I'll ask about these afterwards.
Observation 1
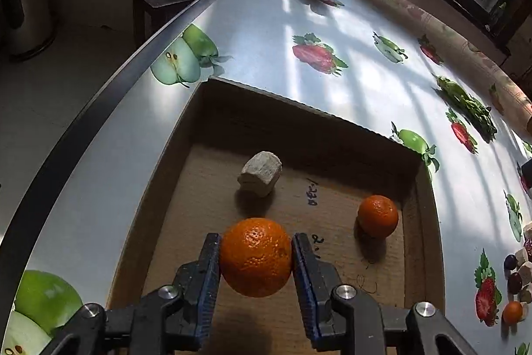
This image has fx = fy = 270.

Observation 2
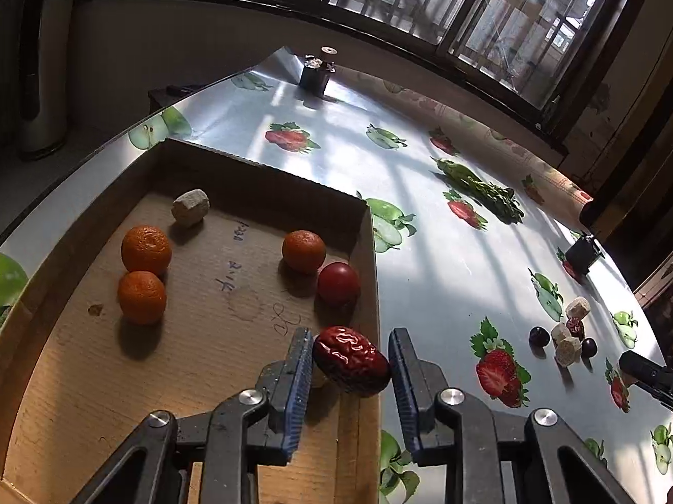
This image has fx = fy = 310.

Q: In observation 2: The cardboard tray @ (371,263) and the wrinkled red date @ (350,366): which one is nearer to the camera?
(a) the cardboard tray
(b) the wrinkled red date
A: b
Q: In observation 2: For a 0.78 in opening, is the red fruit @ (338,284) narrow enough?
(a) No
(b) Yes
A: a
